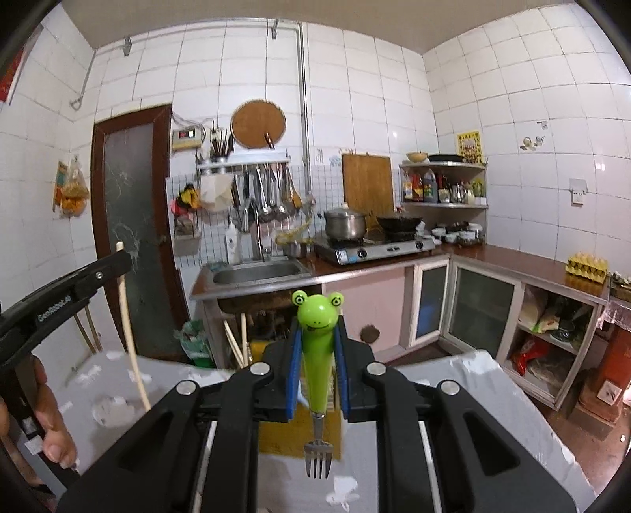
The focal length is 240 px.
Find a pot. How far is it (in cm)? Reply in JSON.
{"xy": [345, 222], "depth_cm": 132.4}
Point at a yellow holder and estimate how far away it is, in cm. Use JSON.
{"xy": [292, 434], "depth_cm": 25.8}
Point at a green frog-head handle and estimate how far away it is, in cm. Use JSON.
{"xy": [316, 343], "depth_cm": 11.0}
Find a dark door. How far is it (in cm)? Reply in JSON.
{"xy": [126, 220], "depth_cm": 124.1}
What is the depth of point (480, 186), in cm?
155.7
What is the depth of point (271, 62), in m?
1.315
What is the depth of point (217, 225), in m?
1.455
